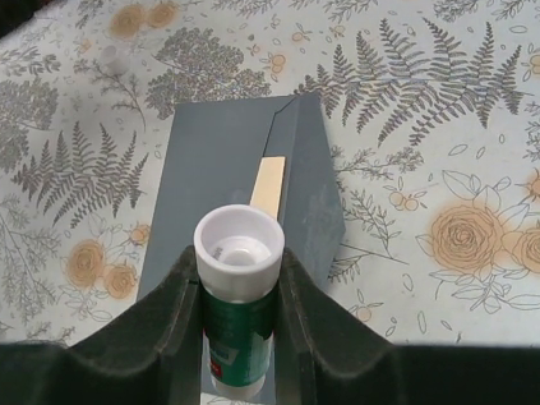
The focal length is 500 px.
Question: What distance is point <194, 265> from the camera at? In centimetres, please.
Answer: 12.8 cm.

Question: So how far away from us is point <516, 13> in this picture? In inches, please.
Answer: 13.3 in.

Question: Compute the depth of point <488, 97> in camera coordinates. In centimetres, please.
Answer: 32.9 cm.

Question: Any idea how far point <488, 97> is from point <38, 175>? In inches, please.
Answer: 15.1 in.

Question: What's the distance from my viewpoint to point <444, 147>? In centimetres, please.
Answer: 32.9 cm.

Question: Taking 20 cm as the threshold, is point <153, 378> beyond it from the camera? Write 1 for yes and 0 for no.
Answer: 0

